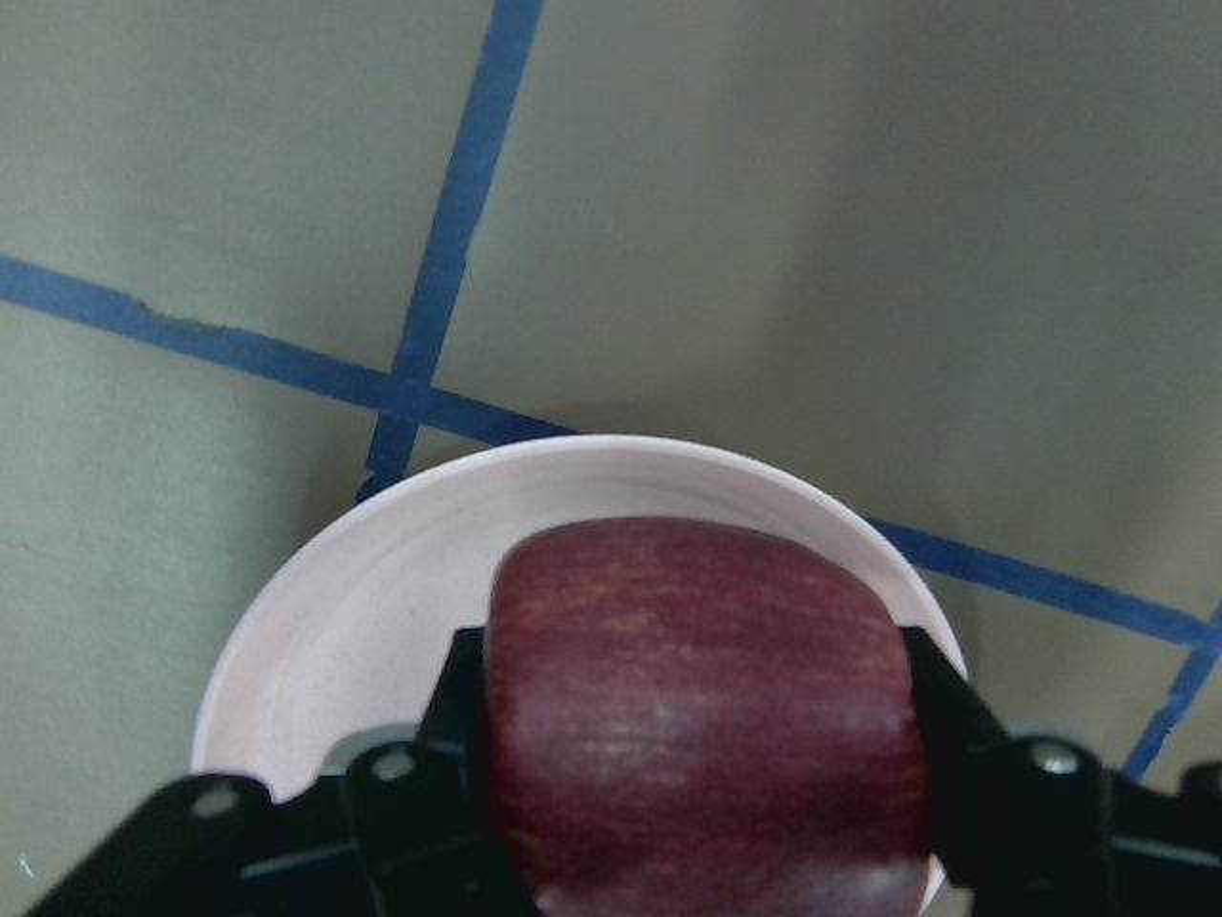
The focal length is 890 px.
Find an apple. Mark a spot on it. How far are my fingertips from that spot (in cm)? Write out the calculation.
Where the fingertips would meet: pixel (690, 672), depth ≈ 15.9 cm
Apple: pixel (707, 749), depth ≈ 12.0 cm
Ahead = object depth - fingertip depth = 12.0 - 15.9 = -3.9 cm
Right of the fingertips ≈ -0.1 cm
Down from the fingertips ≈ 0.1 cm
Straight-line distance = √(ahead² + right² + down²) = √((-3.9)² + (-0.1)² + 0.1²) = 3.9 cm
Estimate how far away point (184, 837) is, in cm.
9.4
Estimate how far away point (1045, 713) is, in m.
0.26
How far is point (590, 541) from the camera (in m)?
0.14
